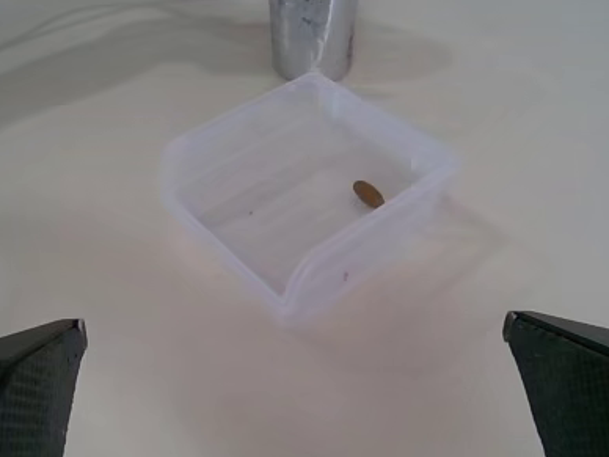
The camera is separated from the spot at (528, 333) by 3.9 inches.
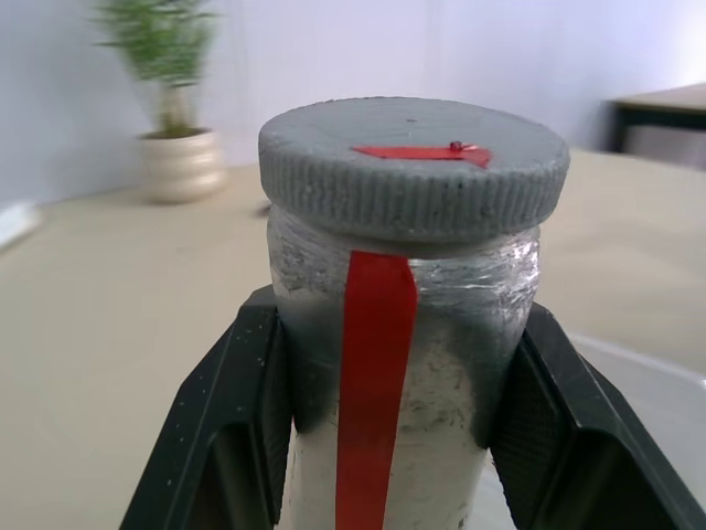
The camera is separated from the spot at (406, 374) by 2.5 inches.
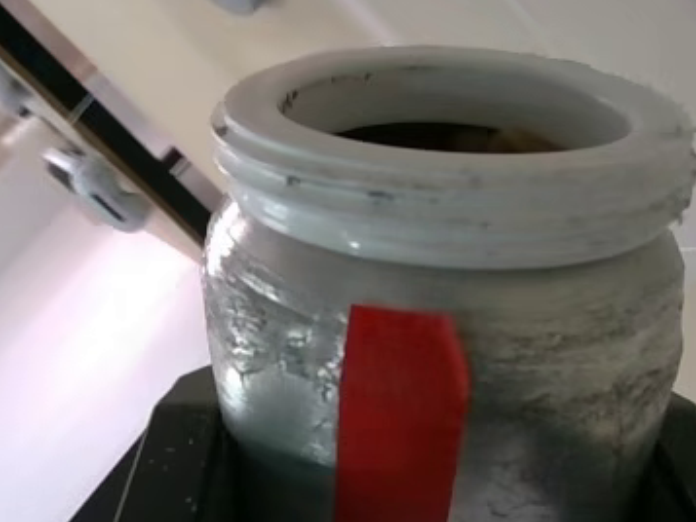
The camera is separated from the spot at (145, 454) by 2.7 inches.
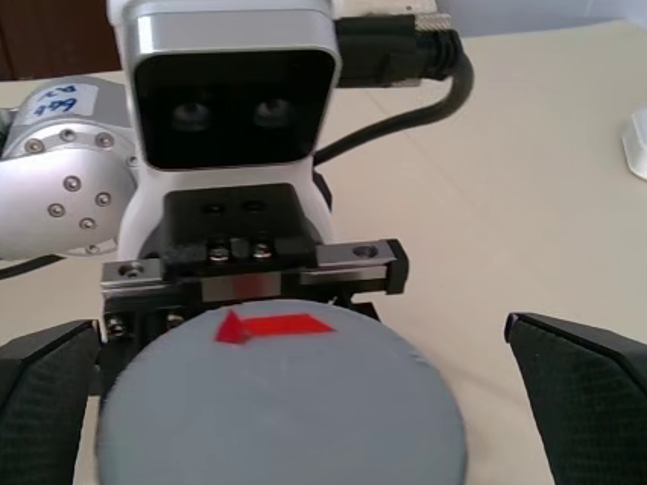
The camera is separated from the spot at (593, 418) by 3.2 inches.
